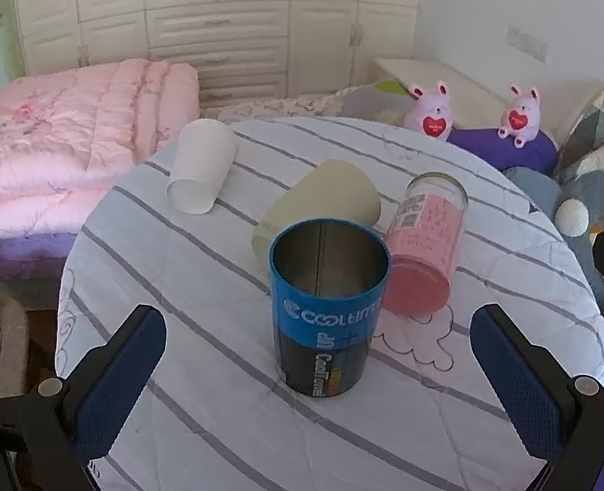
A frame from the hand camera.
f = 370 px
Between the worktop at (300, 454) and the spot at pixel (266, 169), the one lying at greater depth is the spot at pixel (266, 169).
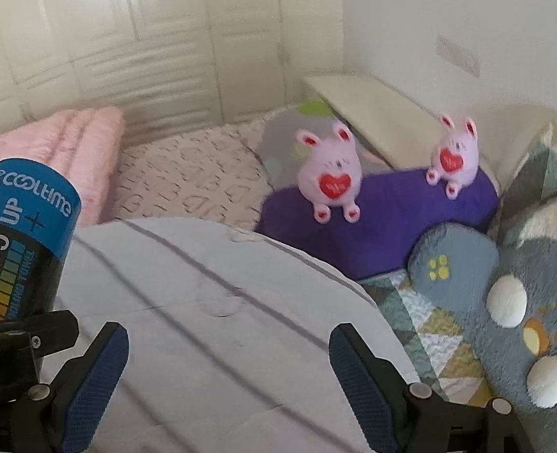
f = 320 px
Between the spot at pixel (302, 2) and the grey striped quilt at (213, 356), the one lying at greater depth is the spot at pixel (302, 2).
